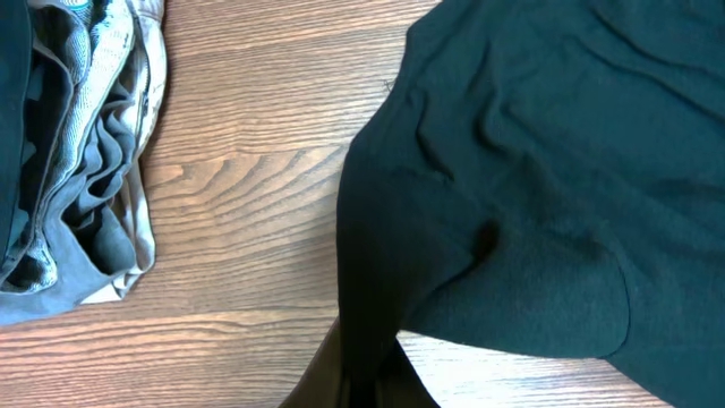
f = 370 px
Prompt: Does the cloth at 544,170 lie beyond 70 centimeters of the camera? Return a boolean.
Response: false

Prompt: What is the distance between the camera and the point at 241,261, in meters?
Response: I'd say 0.294 meters.

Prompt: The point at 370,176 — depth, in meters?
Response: That's 0.282 meters.

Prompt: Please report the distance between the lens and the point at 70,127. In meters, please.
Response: Somewhere near 0.234 meters.

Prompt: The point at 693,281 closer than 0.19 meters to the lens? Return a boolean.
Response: false

